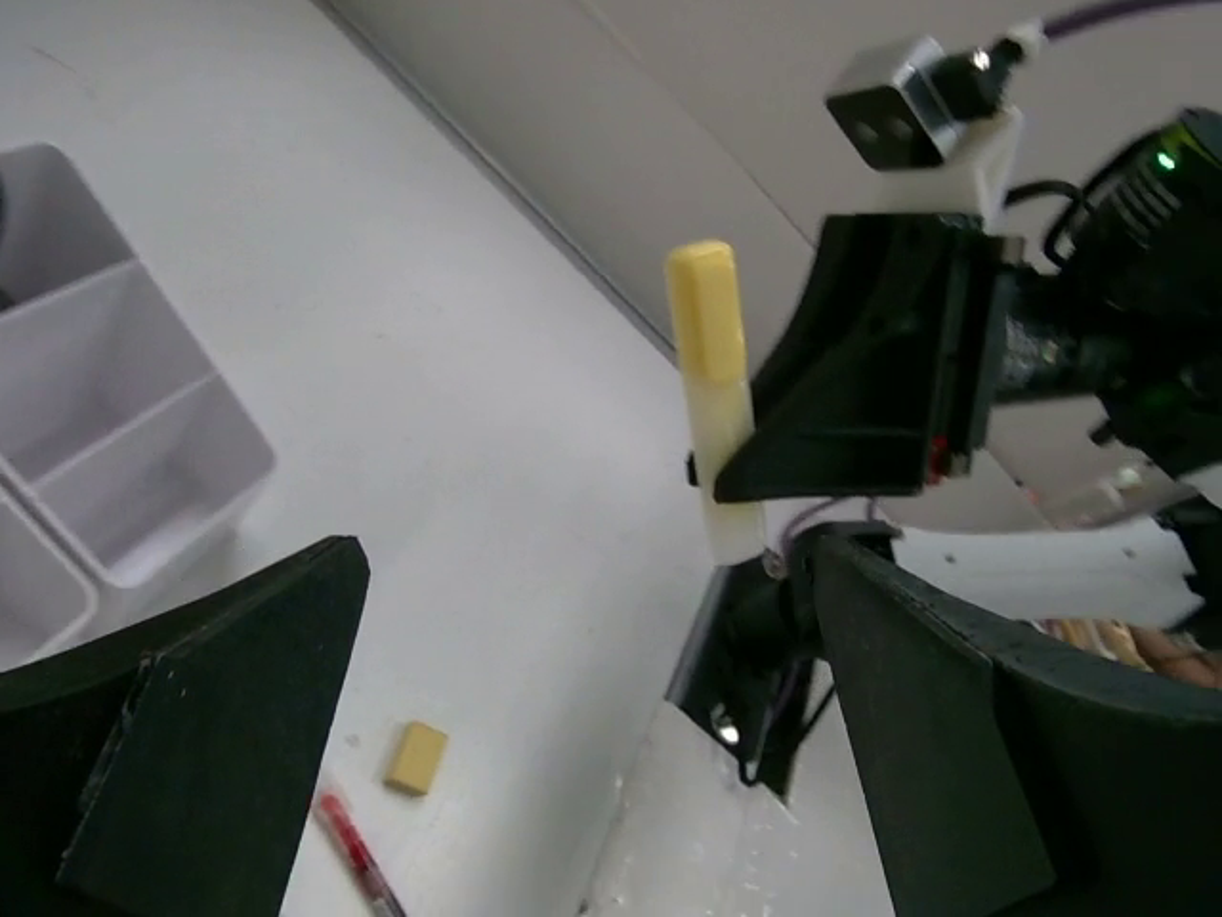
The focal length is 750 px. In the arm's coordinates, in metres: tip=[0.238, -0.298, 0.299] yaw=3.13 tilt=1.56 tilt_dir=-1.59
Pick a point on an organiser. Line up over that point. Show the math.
Organiser: pixel (134, 453)
Where the gripper would land: (229, 826)
Gap right in the picture ~ -0.093 m
Gap up in the picture ~ 0.126 m
Picture right, in the arm's axes = (cos(yaw), sin(yaw)) = (cos(3.13), sin(3.13)) = (-1.000, 0.012)
Picture up, in the arm's axes = (-sin(yaw), cos(yaw)) = (-0.012, -1.000)
Move = gap right * picture right + gap up * picture up = -0.093 * (-1.000, 0.012) + 0.126 * (-0.012, -1.000) = (0.091, -0.127) m
Goal = tip + move = (0.238, -0.298) + (0.091, -0.127) = (0.329, -0.425) m
Distance to move = sqrt(0.091**2 + (-0.127)**2) = 0.156 m
Already lined up (within 0.02 m)? 0.156 >= 0.02, so no
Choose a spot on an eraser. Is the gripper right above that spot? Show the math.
Eraser: pixel (422, 746)
Where the gripper would land: (229, 826)
Gap right in the picture ~ 0.081 m
Gap up in the picture ~ 0.048 m
Picture right, in the arm's axes = (cos(yaw), sin(yaw)) = (cos(3.13), sin(3.13)) = (-1.000, 0.012)
Picture up, in the arm's axes = (-sin(yaw), cos(yaw)) = (-0.012, -1.000)
Move = gap right * picture right + gap up * picture up = 0.081 * (-1.000, 0.012) + 0.048 * (-0.012, -1.000) = (-0.082, -0.047) m
Goal = tip + move = (0.238, -0.298) + (-0.082, -0.047) = (0.156, -0.345) m
Distance to move = sqrt((-0.082)**2 + (-0.047)**2) = 0.095 m
Lined up (within 0.02 m)? 0.095 >= 0.02, so no
